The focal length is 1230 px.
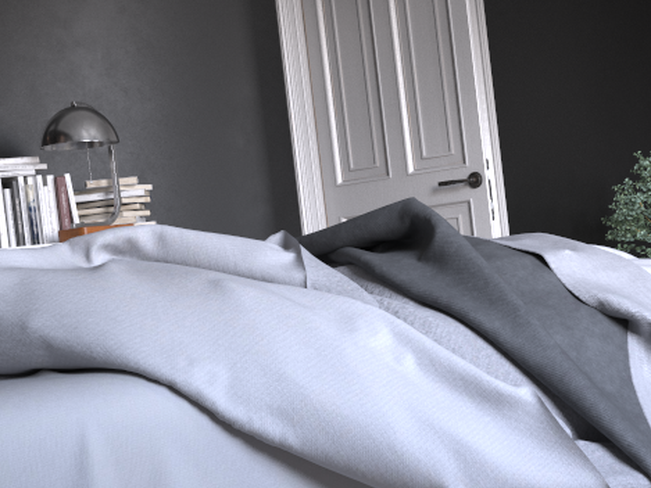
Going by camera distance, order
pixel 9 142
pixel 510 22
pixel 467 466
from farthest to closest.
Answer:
pixel 510 22
pixel 9 142
pixel 467 466

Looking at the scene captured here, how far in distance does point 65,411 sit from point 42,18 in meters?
4.33

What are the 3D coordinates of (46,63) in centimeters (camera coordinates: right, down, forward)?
(-127, -83, 587)

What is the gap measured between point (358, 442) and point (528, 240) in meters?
0.85

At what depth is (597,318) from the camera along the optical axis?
2263mm

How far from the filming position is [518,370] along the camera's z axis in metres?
2.12

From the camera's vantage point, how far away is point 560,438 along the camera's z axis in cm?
198

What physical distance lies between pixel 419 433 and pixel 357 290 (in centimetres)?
34

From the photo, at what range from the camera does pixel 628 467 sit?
6.60 feet

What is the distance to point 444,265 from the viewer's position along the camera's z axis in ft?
7.57

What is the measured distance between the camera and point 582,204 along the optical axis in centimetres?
756

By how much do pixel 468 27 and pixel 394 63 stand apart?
1.58 ft

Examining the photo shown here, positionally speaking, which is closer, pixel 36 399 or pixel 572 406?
pixel 36 399

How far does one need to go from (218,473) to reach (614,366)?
2.42 feet

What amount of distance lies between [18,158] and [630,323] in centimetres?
371

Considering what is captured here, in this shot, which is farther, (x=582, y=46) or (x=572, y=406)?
(x=582, y=46)

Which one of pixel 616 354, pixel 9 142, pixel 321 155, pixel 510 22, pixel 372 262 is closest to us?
pixel 616 354

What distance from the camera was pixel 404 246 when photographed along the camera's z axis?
253 cm

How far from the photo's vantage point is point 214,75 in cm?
631

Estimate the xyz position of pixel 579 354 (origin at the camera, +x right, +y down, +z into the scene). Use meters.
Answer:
(0.45, 0.20, 2.16)

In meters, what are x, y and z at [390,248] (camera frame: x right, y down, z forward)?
(0.14, 0.01, 2.56)

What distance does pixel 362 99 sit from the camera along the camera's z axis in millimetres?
6379

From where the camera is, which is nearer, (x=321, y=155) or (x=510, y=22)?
(x=321, y=155)
